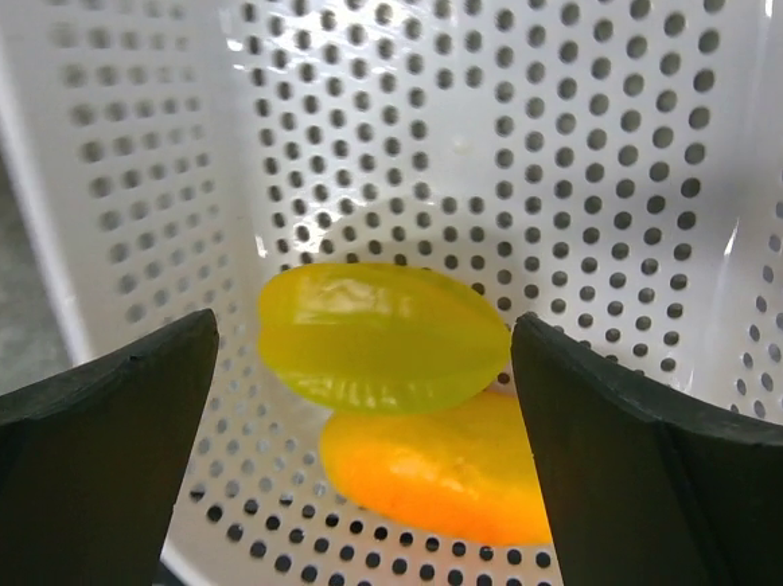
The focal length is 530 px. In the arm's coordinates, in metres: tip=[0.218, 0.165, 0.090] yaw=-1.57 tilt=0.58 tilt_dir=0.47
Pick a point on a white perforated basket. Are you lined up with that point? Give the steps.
White perforated basket: pixel (554, 122)
Going straight down, the gripper lands at: (420, 242)
Gap right in the picture ~ 0.047 m
Gap up in the picture ~ 0.050 m
Picture right, in the arm's axes = (cos(yaw), sin(yaw)) = (cos(-1.57), sin(-1.57)) = (0.001, -1.000)
Picture up, in the arm's axes = (-sin(yaw), cos(yaw)) = (1.000, 0.001)
Move = gap right * picture right + gap up * picture up = 0.047 * (0.001, -1.000) + 0.050 * (1.000, 0.001) = (0.050, -0.047) m
New position = tip + move = (0.218, 0.165) + (0.050, -0.047) = (0.268, 0.118) m
Distance to move = sqrt(0.050**2 + (-0.047)**2) = 0.069 m
Lined up (within 0.02 m)? 0.069 >= 0.02, so no
